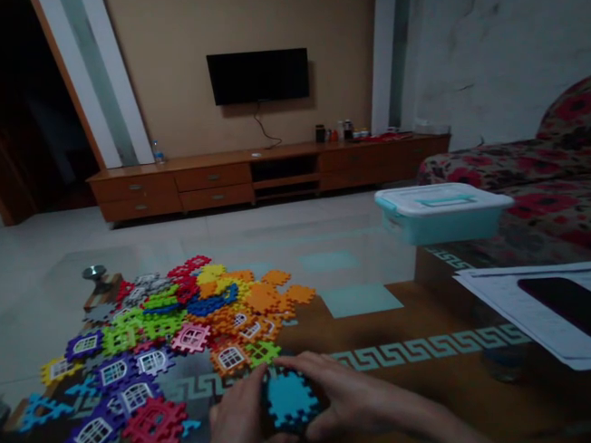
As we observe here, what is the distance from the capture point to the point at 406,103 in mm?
2536

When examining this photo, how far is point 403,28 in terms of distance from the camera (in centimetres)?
209.0

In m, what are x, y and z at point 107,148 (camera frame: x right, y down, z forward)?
(-1.354, -0.689, 1.809)

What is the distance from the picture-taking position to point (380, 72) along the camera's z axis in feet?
7.682

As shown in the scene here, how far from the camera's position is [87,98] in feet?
5.173

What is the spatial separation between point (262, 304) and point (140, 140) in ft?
6.579

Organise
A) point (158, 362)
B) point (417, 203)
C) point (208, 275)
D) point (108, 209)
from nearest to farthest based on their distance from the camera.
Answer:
point (158, 362)
point (208, 275)
point (417, 203)
point (108, 209)

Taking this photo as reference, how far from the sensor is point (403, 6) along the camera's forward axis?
1.978 meters

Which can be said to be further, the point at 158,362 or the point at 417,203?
the point at 417,203

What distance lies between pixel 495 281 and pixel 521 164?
40.06 inches

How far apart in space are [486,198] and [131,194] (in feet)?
5.894

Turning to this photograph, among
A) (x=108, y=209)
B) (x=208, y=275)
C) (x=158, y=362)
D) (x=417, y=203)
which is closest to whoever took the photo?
(x=158, y=362)

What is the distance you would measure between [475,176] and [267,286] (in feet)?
3.447

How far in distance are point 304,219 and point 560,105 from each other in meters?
1.486

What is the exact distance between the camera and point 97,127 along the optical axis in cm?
170.7

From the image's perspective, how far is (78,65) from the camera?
142.6 centimetres

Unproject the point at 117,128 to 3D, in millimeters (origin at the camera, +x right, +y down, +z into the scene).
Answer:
(-1267, -880, 1785)

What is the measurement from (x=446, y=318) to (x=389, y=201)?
0.482 meters

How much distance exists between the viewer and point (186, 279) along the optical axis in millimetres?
603

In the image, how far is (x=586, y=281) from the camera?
618mm

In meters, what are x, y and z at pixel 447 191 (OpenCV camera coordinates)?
(0.374, -0.104, 0.792)
